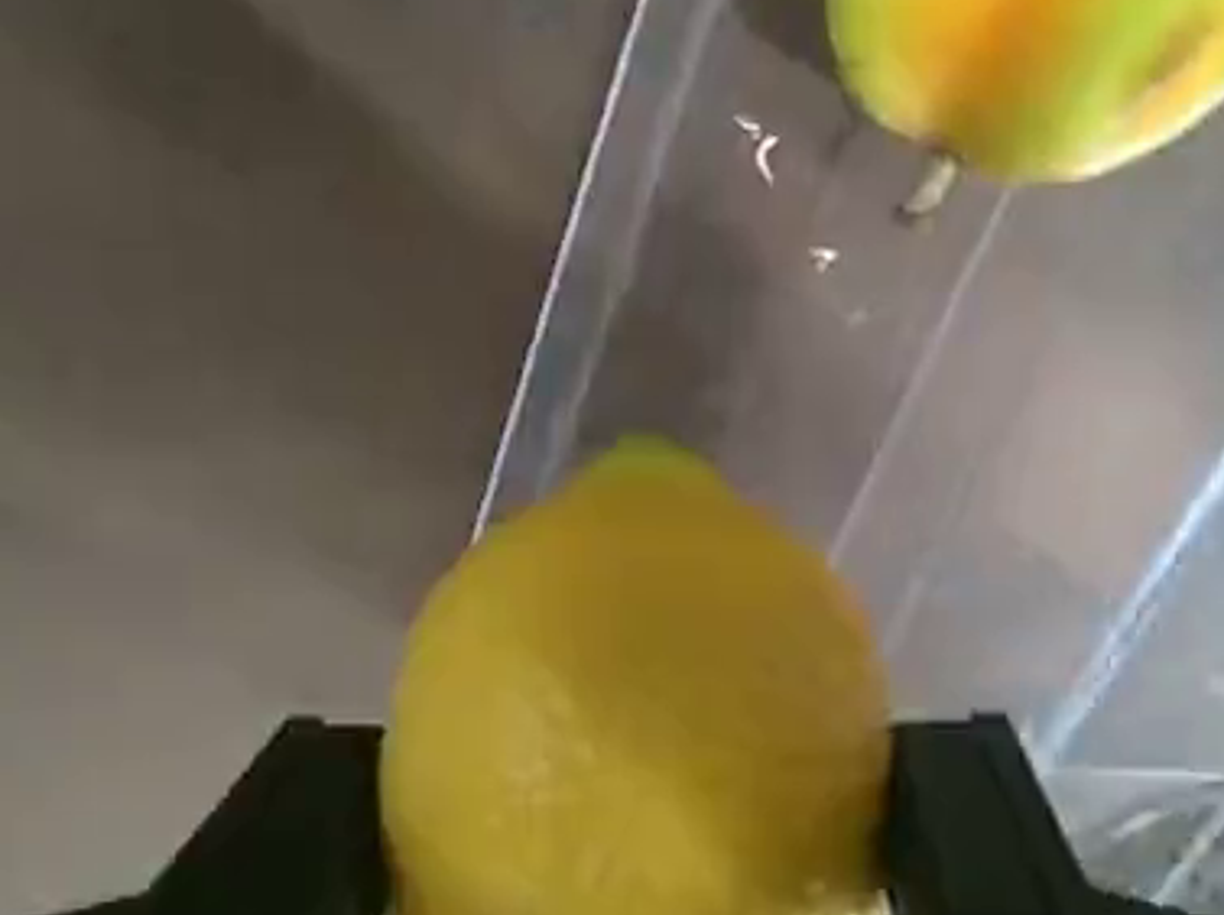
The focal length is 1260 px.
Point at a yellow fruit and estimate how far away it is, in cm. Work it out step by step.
Position in the image: (637, 747)
Endpoints: (384, 781), (884, 781)
Size in pixels = 884 - 384 = 500 px
True size ~ 5.1 cm
Distance = focal length * true size / size in pixels = 1260 * 5.1 / 500 = 12.9 cm
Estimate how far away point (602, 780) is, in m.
0.119
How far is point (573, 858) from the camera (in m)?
0.118
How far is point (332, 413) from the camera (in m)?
0.214
